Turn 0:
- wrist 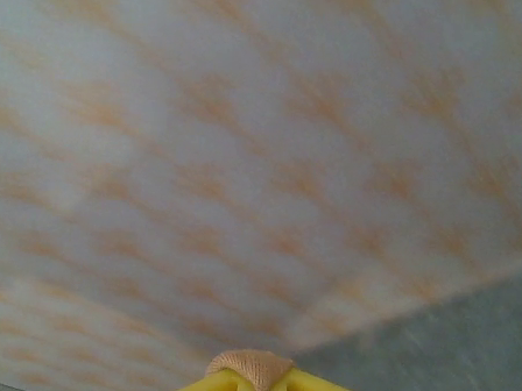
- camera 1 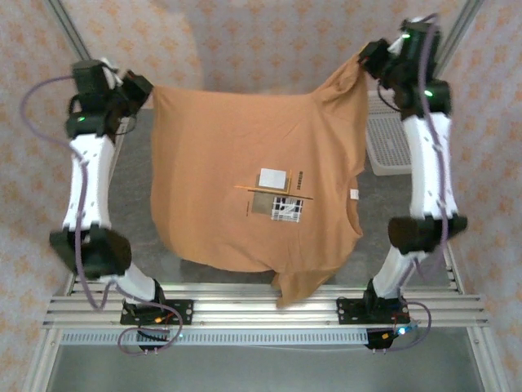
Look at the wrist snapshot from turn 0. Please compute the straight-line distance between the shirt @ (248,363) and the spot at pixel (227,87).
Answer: 31.5 centimeters
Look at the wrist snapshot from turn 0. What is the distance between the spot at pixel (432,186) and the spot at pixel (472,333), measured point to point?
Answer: 20.6 centimeters
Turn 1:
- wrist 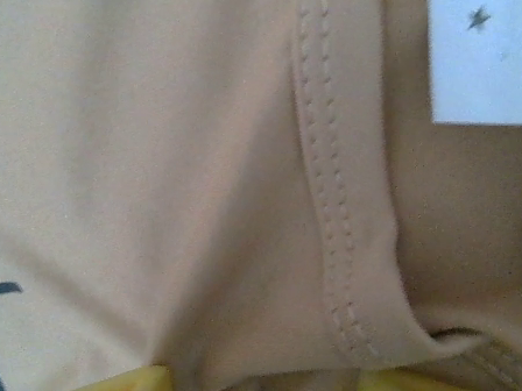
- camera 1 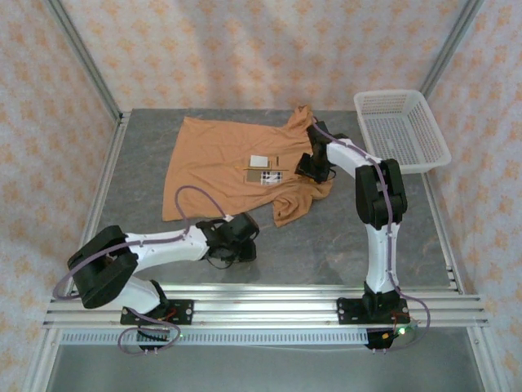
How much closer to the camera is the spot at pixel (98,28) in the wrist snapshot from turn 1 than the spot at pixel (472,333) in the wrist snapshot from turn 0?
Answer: 44.2 centimeters
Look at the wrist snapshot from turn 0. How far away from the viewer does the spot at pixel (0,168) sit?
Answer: 43.6 centimeters
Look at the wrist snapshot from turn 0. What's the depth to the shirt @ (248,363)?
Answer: 8.3 centimeters
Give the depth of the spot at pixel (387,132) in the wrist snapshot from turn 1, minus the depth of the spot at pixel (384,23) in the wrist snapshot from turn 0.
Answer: -26.3 centimeters
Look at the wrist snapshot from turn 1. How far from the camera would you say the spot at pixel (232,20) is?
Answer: 7.9 centimeters
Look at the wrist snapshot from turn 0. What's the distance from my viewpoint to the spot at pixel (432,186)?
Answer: 45.3 centimeters
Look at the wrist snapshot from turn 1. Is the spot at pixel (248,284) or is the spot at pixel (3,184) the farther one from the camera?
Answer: the spot at pixel (3,184)
